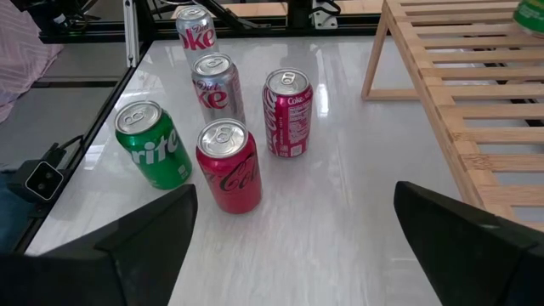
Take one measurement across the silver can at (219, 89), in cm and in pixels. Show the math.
True span ≈ 6.1 cm
Edge pixels: (197, 93), (239, 86)
Span in the image = √((239 − 197)² + (93 − 86)²) = 43 px
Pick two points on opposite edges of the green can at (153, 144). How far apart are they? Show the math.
True span ≈ 6.3 cm
Edge pixels: (132, 160), (175, 129)
Span in the image = √((175 − 132)² + (160 − 129)²) = 53 px
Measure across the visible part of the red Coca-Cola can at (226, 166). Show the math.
True span ≈ 6.0 cm
Edge pixels: (202, 170), (257, 162)
Span in the image = √((257 − 202)² + (170 − 162)²) = 56 px
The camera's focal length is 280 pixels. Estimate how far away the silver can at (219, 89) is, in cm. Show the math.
Distance = focal length × true span / span in the image = 280 × 6.1 / 43 = 39.7 cm
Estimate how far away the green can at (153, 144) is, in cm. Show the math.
Distance = focal length × true span / span in the image = 280 × 6.3 / 53 = 33.3 cm
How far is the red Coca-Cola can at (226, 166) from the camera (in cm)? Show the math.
Distance = focal length × true span / span in the image = 280 × 6.0 / 56 = 30.0 cm
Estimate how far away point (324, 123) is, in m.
0.467
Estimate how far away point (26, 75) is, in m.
2.108
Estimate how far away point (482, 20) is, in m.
0.326
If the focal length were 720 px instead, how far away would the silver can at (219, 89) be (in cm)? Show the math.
Distance = focal length × true span / span in the image = 720 × 6.1 / 43 = 102.1 cm
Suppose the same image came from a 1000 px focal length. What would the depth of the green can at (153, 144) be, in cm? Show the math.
Distance = focal length × true span / span in the image = 1000 × 6.3 / 53 = 118.9 cm
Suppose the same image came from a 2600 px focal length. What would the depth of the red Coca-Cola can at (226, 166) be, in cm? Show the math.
Distance = focal length × true span / span in the image = 2600 × 6.0 / 56 = 278.6 cm
